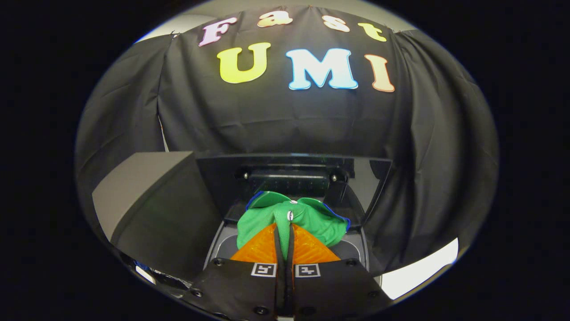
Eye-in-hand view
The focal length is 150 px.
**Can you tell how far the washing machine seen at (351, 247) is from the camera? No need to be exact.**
0.27 meters.

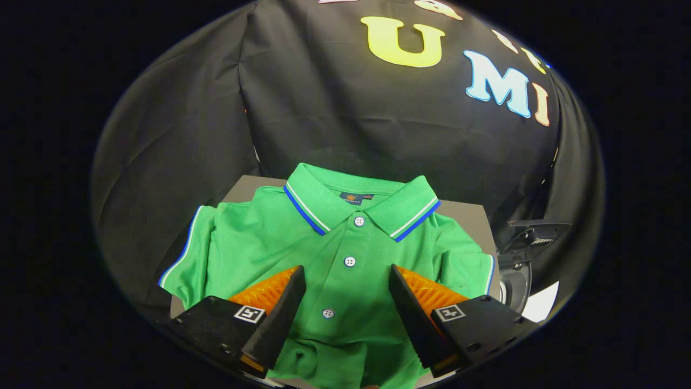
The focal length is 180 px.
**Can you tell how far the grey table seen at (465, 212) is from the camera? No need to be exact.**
0.21 meters.

